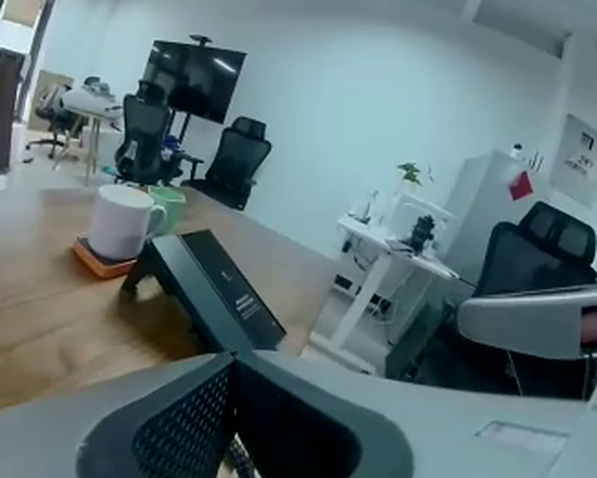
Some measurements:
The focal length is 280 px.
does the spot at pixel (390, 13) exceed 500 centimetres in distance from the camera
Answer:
No.
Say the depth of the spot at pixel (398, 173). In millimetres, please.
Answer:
Approximately 2105 millimetres.
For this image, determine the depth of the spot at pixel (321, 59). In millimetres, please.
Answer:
Approximately 2094 millimetres.
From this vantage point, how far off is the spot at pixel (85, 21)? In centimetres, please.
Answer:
Approximately 243.9 centimetres.
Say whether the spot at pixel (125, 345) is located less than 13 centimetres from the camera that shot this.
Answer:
No.
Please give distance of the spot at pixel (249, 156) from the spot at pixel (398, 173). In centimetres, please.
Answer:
Approximately 118.8 centimetres.
